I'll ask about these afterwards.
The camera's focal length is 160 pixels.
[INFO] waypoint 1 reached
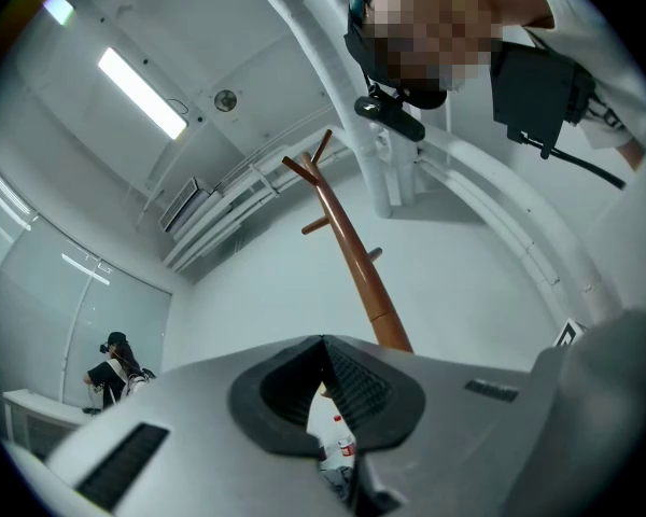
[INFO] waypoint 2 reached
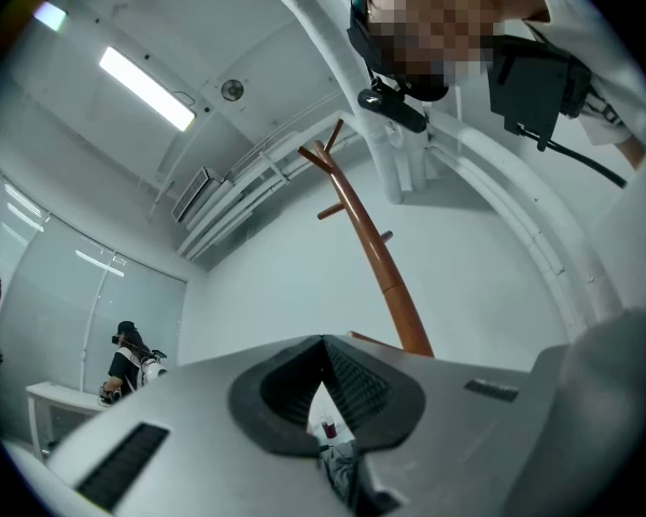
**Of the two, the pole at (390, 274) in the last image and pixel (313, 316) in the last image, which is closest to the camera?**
The pole at (390, 274) in the last image

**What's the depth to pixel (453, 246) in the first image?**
Approx. 2.6ft

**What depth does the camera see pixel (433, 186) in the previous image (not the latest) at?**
Approx. 3.4ft

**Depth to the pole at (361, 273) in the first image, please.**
Approx. 0.6ft

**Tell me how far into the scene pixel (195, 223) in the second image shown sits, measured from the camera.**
Approx. 5.7ft

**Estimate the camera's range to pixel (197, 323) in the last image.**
Approx. 6.0ft

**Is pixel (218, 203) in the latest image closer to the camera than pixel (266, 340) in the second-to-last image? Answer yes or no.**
No

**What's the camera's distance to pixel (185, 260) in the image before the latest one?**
Approx. 6.0ft

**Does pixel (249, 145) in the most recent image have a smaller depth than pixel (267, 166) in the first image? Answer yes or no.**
No

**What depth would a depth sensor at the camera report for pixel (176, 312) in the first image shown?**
Approx. 5.6ft

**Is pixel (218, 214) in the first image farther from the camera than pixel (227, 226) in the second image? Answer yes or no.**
No

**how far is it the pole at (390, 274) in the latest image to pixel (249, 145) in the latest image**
Approx. 7.2ft

